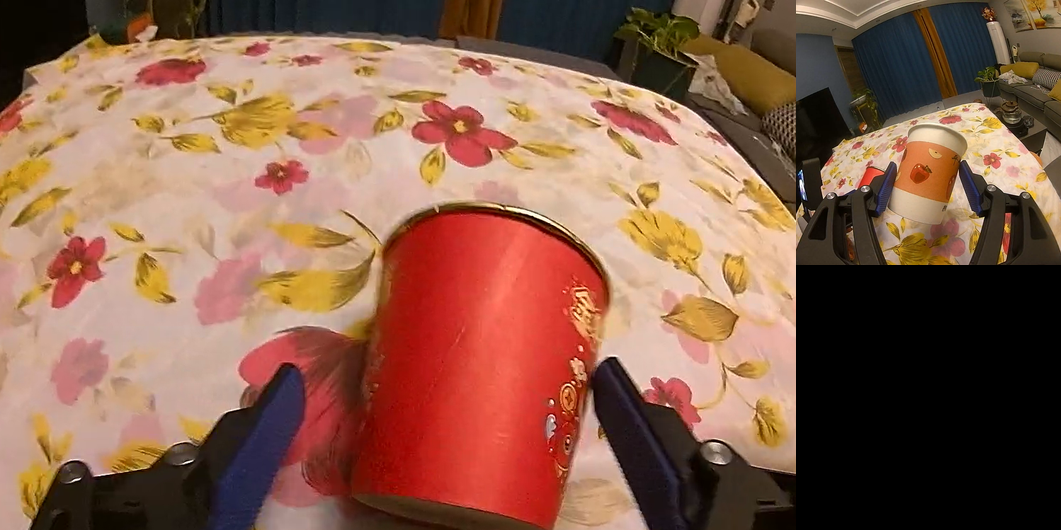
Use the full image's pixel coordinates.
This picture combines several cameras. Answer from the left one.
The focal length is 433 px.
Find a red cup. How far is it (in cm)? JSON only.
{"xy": [484, 372], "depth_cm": 9.4}
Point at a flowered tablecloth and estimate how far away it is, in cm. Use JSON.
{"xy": [171, 160], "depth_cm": 21.2}
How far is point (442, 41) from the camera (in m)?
2.574
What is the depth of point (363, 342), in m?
0.156
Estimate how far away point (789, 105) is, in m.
1.614
